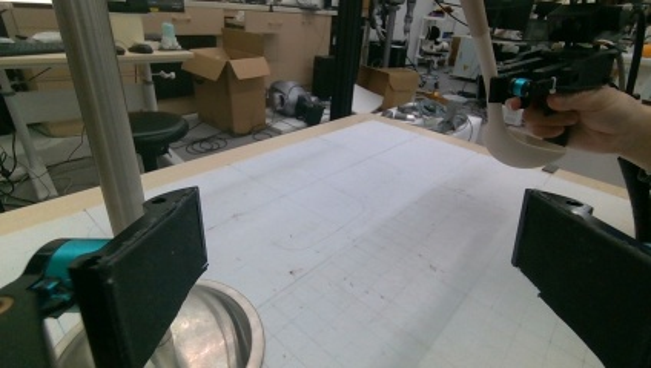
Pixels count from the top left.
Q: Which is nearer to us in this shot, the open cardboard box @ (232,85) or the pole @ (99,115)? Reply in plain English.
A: The pole is nearer the lens.
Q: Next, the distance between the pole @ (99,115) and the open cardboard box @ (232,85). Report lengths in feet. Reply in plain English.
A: It's about 7.2 feet.
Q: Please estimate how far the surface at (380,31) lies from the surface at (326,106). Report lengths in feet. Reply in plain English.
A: Straight line: 4.3 feet.
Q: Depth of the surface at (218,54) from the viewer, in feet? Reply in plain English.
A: Estimated at 7.7 feet.
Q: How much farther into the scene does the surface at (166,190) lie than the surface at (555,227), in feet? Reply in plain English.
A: About 1.2 feet further away.
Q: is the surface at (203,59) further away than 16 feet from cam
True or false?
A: False
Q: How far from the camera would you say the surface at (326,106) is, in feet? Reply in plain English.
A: The depth is 8.9 feet.
